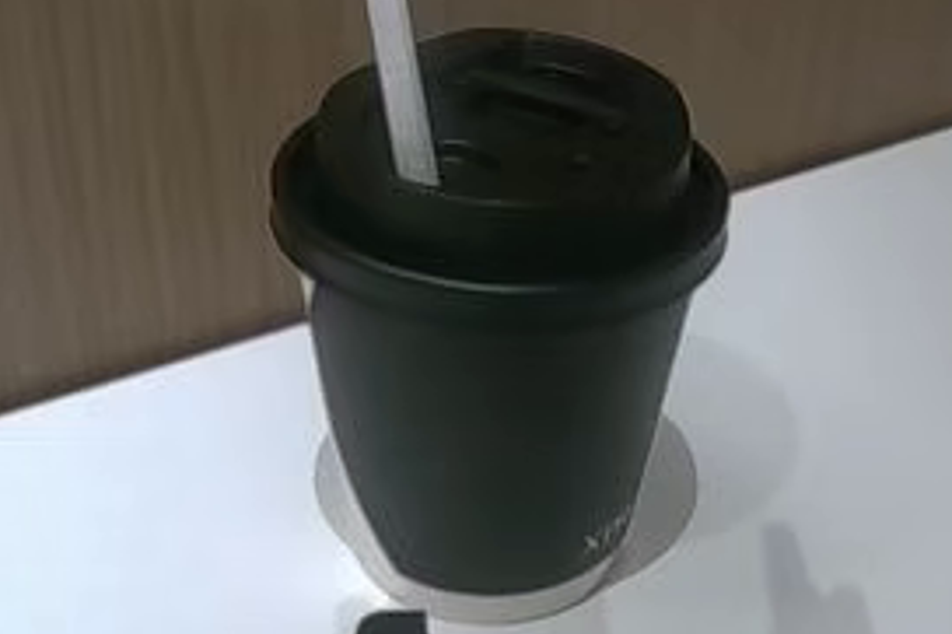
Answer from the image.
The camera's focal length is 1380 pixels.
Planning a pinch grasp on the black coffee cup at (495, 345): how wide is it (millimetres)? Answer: 77 millimeters
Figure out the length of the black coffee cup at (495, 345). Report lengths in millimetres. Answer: 120 millimeters
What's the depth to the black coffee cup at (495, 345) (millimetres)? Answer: 246 millimeters
